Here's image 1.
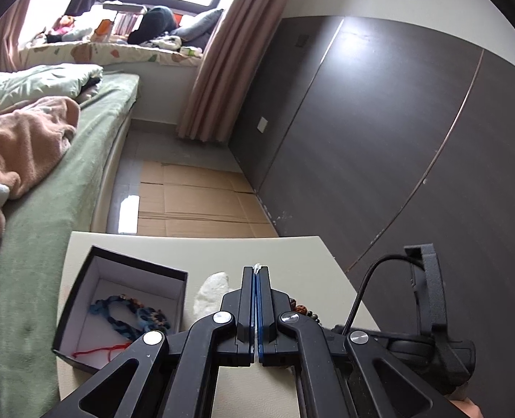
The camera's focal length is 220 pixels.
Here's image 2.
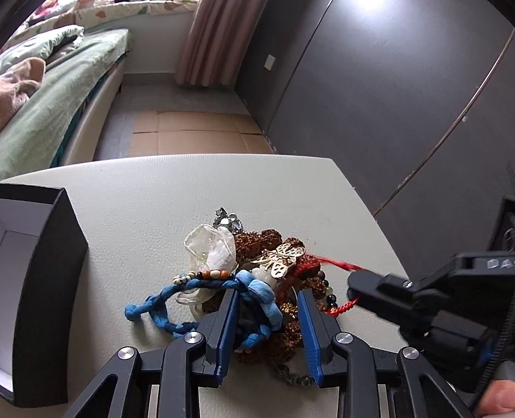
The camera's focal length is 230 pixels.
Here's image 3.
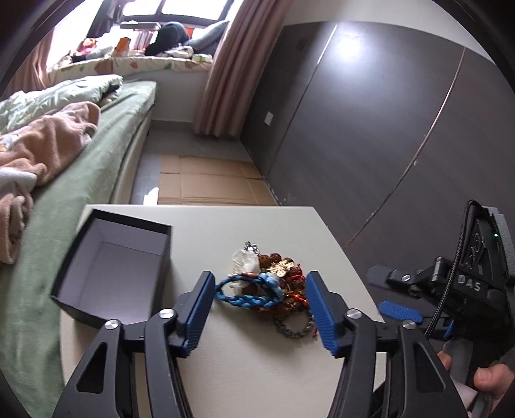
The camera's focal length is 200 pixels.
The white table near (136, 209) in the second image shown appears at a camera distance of 162 mm.
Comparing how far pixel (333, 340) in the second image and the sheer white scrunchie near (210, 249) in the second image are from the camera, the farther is the sheer white scrunchie near (210, 249) in the second image.
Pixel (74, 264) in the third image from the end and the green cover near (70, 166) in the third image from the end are 235 mm apart.
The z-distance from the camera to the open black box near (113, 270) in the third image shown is 179 mm.
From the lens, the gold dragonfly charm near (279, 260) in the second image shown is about 138 mm away.
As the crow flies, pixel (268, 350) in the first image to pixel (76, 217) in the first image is 345 mm.
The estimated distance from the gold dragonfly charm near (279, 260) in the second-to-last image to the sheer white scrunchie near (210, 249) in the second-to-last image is 44 mm.
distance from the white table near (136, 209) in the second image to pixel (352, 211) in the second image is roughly 218 mm
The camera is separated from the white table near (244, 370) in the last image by 161 mm.
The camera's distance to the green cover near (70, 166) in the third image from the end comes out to 310 mm.
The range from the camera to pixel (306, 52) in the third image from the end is 994 mm.
